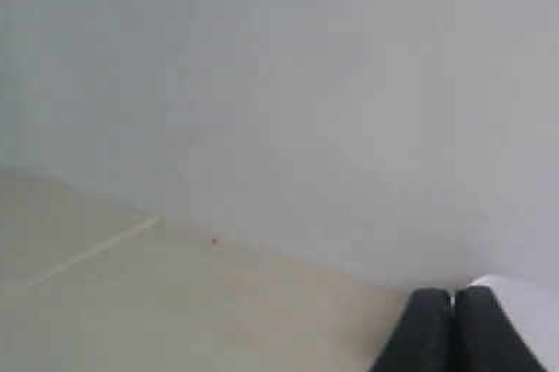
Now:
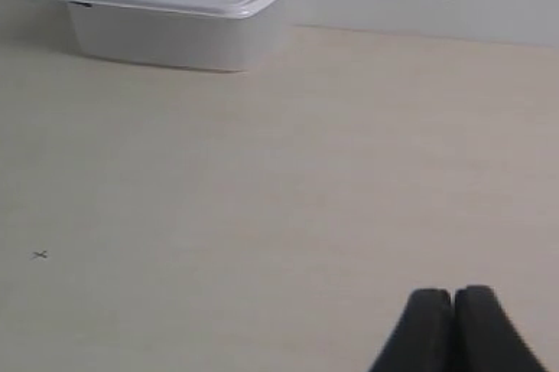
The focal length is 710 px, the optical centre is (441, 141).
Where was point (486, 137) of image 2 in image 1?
out of view
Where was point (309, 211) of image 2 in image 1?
out of view
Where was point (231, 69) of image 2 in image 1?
out of view
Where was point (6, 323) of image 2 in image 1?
out of view
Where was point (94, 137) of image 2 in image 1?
out of view
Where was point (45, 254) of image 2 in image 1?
out of view
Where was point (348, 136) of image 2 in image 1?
out of view
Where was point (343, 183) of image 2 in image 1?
out of view
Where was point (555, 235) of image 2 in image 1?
out of view
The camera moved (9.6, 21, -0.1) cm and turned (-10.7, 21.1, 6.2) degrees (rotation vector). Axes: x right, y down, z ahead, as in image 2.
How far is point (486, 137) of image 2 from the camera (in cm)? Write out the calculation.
Same point in image 1: out of view, so can't triangulate
Depth by eye ≈ 54.7 cm
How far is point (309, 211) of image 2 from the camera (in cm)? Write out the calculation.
Same point in image 1: out of view, so can't triangulate
Depth by eye ≈ 46.0 cm
